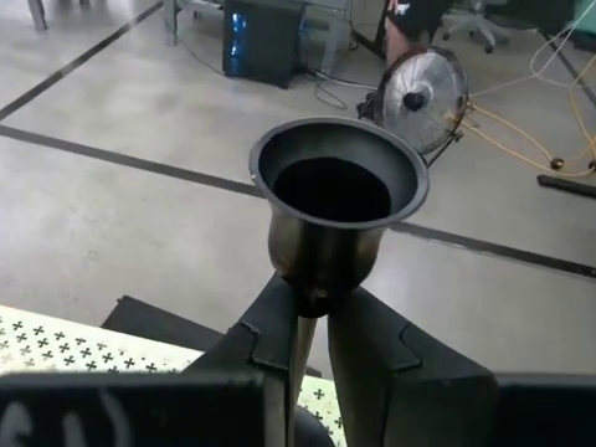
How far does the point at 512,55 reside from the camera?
3.699 meters

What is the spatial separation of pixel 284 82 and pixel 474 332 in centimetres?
190.8

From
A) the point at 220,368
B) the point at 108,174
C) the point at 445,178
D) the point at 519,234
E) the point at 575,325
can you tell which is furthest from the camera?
the point at 445,178

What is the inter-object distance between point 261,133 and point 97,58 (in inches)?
50.42

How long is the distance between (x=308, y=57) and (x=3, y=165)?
6.598 feet

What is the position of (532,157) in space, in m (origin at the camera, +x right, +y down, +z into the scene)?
(1.420, -0.404, 2.523)

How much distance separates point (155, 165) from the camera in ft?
6.301

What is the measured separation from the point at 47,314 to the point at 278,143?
1.508 m

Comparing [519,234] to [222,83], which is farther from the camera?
[222,83]

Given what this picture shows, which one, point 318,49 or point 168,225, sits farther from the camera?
point 318,49

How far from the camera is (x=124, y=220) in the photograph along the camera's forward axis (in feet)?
5.389

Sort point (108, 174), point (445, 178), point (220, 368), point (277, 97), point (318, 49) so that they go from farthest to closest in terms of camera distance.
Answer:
point (318, 49) → point (277, 97) → point (445, 178) → point (108, 174) → point (220, 368)

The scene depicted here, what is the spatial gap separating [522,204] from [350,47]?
1.862 m

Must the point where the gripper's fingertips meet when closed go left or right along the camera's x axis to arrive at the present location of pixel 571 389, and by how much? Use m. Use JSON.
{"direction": "right", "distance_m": 0.019}

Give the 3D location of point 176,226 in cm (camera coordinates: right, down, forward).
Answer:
(-50.8, 1.3, 166.4)

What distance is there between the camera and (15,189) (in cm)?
165.5

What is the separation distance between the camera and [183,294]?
144.5 cm

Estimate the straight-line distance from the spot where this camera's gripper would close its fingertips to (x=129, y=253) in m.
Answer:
1.565

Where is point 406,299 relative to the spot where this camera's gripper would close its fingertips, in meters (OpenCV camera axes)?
(0.418, 0.281, 1.498)

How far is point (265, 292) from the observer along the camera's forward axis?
0.300 feet

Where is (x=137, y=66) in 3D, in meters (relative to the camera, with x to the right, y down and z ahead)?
(-1.053, -1.026, 2.569)

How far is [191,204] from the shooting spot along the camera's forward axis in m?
1.773

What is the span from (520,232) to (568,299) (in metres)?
0.380

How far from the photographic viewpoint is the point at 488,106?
2.921 m

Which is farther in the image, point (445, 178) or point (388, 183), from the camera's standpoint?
point (445, 178)

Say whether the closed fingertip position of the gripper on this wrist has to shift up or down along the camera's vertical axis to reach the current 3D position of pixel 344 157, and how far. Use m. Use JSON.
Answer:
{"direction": "up", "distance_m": 0.033}

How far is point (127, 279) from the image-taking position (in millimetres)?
1445
